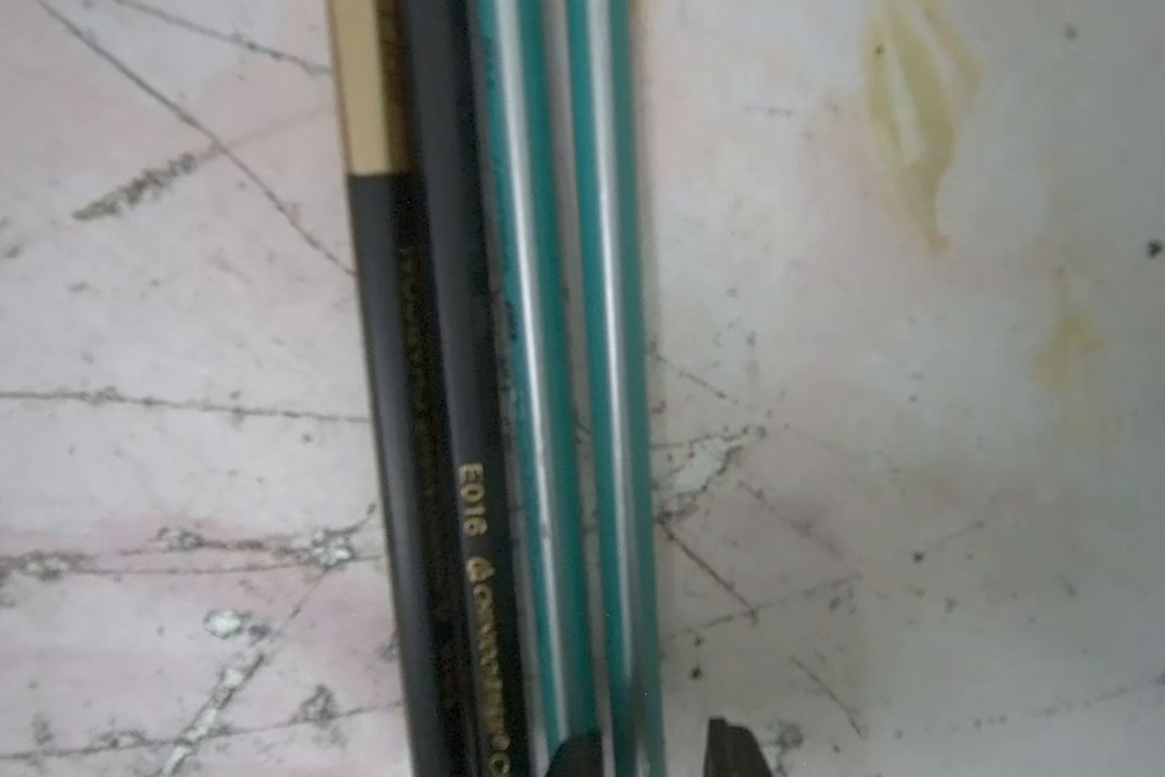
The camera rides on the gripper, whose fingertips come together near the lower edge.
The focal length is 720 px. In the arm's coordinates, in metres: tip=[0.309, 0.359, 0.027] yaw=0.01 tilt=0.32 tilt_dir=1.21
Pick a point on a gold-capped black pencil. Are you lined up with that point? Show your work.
Gold-capped black pencil: pixel (373, 286)
Spot straight below the gripper: (649, 748)
Gap right in the picture ~ -0.033 m
Gap up in the picture ~ 0.059 m
Picture right, in the arm's axes = (cos(yaw), sin(yaw)) = (cos(0.01), sin(0.01)) = (1.000, 0.010)
Picture up, in the arm's axes = (-sin(yaw), cos(yaw)) = (-0.010, 1.000)
Move = gap right * picture right + gap up * picture up = -0.033 * (1.000, 0.010) + 0.059 * (-0.010, 1.000) = (-0.034, 0.059) m
Target = tip + move = (0.309, 0.359) + (-0.034, 0.059) = (0.275, 0.418) m
Length of the move = sqrt((-0.034)**2 + 0.059**2) = 0.068 m
Lined up (within 0.02 m)? 0.068 >= 0.02, so no
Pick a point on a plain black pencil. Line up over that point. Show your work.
Plain black pencil: pixel (435, 176)
Spot straight below the gripper: (649, 748)
Gap right in the picture ~ -0.025 m
Gap up in the picture ~ 0.071 m
Picture right, in the arm's axes = (cos(yaw), sin(yaw)) = (cos(0.01), sin(0.01)) = (1.000, 0.010)
Picture up, in the arm's axes = (-sin(yaw), cos(yaw)) = (-0.010, 1.000)
Move = gap right * picture right + gap up * picture up = -0.025 * (1.000, 0.010) + 0.071 * (-0.010, 1.000) = (-0.026, 0.071) m
Target = tip + move = (0.309, 0.359) + (-0.026, 0.071) = (0.283, 0.430) m
Length of the move = sqrt((-0.026)**2 + 0.071**2) = 0.076 m
Lined up to begin with (within 0.02 m)? 0.076 >= 0.02, so no
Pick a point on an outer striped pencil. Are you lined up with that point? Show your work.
Outer striped pencil: pixel (604, 233)
Spot straight below the gripper: (649, 748)
Gap right in the picture ~ -0.006 m
Gap up in the picture ~ 0.065 m
Picture right, in the arm's axes = (cos(yaw), sin(yaw)) = (cos(0.01), sin(0.01)) = (1.000, 0.010)
Picture up, in the arm's axes = (-sin(yaw), cos(yaw)) = (-0.010, 1.000)
Move = gap right * picture right + gap up * picture up = -0.006 * (1.000, 0.010) + 0.065 * (-0.010, 1.000) = (-0.007, 0.065) m
Target = tip + move = (0.309, 0.359) + (-0.007, 0.065) = (0.302, 0.424) m
Length of the move = sqrt((-0.007)**2 + 0.065**2) = 0.065 m
Lined up (within 0.02 m)? 0.065 >= 0.02, so no
